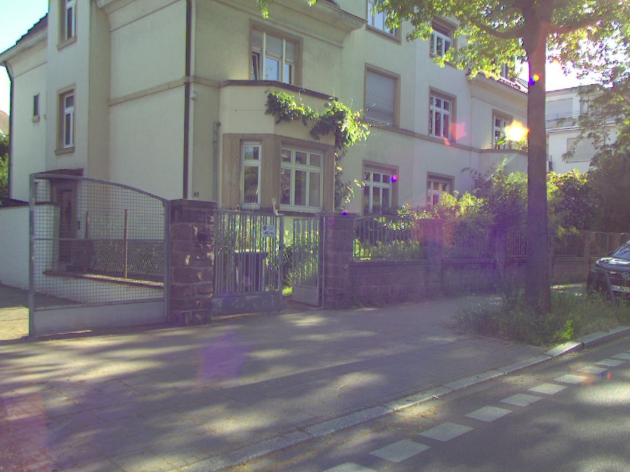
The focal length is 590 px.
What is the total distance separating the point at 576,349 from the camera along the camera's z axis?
28.3ft

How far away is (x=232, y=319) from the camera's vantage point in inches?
363

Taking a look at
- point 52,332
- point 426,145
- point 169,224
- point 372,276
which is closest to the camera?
point 52,332

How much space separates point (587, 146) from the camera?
42.6 meters

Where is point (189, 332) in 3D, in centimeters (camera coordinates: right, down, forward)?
(-171, 126, 800)

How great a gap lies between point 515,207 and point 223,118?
8304 millimetres

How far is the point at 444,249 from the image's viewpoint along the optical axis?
16.0 metres

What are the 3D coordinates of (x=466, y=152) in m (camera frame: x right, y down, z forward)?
(6.24, -3.31, 24.99)

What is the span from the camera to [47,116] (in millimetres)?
19193

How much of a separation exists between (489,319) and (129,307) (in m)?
5.55

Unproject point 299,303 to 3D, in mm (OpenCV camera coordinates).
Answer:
(-312, 1273, 11606)

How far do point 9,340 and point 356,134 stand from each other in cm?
1419

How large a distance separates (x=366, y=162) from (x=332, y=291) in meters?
9.61

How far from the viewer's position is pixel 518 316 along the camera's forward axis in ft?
29.9

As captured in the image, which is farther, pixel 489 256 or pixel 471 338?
pixel 489 256

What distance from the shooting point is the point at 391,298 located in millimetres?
12521

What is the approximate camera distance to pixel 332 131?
1684 cm

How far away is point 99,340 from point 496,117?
2365 centimetres

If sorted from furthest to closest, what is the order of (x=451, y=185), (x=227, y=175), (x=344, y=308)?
(x=451, y=185), (x=227, y=175), (x=344, y=308)

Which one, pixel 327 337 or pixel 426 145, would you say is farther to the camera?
pixel 426 145

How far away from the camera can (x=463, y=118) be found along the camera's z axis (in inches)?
974

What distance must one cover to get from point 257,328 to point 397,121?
14.5 meters

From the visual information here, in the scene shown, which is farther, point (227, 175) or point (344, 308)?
point (227, 175)
